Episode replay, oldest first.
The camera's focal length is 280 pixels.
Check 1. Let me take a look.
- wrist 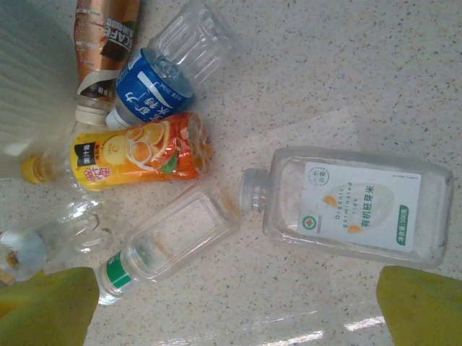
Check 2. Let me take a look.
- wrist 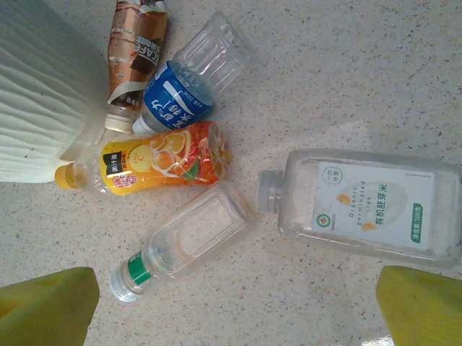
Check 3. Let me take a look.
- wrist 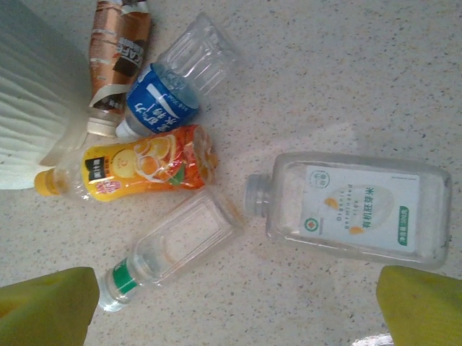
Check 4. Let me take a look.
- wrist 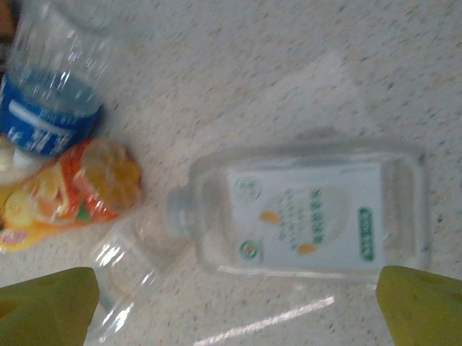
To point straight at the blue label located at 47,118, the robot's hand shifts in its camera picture up.
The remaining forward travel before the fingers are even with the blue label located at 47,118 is 14 cm.
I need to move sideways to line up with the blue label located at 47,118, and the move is 14 cm left.
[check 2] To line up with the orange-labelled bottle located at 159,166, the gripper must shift left.
